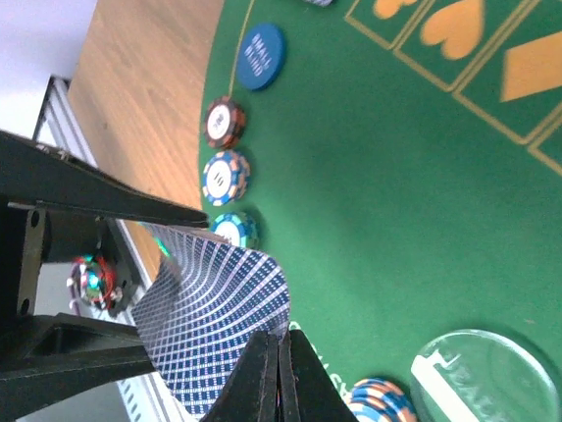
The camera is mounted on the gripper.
The spot at (374, 300) closer than the spot at (76, 42)? Answer yes or no.
Answer:
Yes
Give me the range from the camera to the spot at (461, 101). (Unit: cm) Roughly is fine. Leave out the unit.
Answer:
19
How far apart are the spot at (42, 322) and the spot at (294, 99) in real space, point to point (cm)? Roughly is fine. Leave out the unit.
Answer:
20
Work out how far the spot at (294, 99) is from the camera's viewpoint. (Unit: cm) Roughly is fine. Leave out the unit.
Answer:
27
How far away from the viewer does the spot at (71, 73) sit (cm)? Roughly is fine. Leave out the unit.
Answer:
61
depth from camera for the spot at (394, 357)
(Unit: cm) Roughly is fine. Leave out the unit.
Answer:
21
